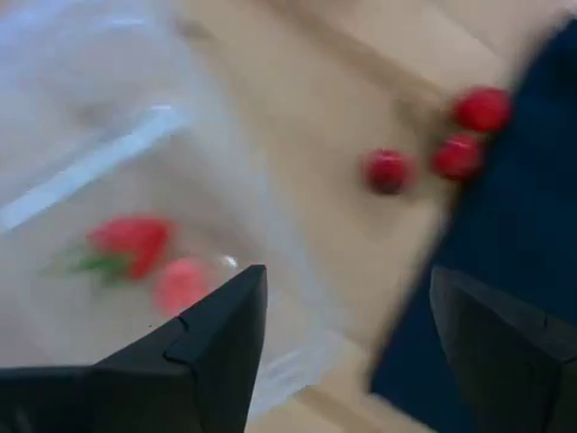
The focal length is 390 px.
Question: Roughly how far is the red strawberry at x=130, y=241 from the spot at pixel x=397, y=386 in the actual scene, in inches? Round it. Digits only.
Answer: 6

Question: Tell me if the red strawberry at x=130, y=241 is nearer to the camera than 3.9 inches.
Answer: no

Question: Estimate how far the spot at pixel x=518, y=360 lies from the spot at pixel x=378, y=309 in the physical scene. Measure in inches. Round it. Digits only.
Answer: 6

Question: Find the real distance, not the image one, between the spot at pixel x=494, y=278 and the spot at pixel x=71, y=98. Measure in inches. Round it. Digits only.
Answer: 10

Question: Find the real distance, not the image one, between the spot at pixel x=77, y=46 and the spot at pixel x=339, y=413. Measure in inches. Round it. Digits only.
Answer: 10

